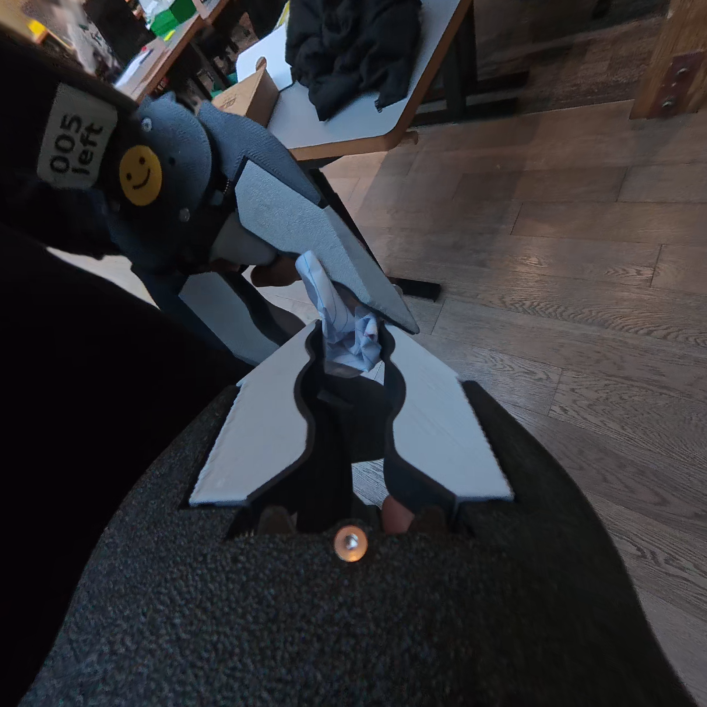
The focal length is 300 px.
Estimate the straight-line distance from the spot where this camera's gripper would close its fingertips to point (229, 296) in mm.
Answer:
61

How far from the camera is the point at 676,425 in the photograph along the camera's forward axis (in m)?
0.801

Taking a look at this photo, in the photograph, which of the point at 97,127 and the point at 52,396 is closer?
the point at 97,127

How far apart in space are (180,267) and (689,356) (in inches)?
49.00

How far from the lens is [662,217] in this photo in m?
0.988

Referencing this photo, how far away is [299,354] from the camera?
0.355 ft

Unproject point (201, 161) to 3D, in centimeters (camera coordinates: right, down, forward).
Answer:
(-6.6, -8.3, 12.9)

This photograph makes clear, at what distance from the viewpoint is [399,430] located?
0.079 metres

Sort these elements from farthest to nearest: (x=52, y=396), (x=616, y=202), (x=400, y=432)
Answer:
(x=616, y=202), (x=52, y=396), (x=400, y=432)

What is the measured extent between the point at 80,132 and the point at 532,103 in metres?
1.909

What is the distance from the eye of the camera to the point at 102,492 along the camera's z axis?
0.156m

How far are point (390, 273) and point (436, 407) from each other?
1.367m

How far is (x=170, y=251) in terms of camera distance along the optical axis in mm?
141

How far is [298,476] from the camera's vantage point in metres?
0.069

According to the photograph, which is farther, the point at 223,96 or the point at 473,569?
the point at 223,96

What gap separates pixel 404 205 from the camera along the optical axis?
1.502m

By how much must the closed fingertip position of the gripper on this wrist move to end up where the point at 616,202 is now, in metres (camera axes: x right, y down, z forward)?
(0.947, -0.528, 0.914)

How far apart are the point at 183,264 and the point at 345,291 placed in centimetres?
8.5

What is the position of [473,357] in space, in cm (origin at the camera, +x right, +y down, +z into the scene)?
(44.1, 1.4, 109.2)

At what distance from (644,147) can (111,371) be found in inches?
67.26

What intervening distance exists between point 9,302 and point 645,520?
1.203 metres

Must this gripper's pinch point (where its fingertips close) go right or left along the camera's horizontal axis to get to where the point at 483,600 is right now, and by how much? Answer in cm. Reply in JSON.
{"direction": "right", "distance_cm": 2.0}

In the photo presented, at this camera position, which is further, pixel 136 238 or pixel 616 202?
pixel 616 202

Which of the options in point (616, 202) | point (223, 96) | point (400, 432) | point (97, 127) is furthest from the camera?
point (616, 202)

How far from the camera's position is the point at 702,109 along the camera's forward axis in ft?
3.443

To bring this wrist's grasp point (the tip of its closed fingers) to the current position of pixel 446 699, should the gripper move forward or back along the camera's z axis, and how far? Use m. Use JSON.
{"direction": "back", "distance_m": 0.116}

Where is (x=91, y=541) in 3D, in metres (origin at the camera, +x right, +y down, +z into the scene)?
(-0.129, 0.092, 0.146)
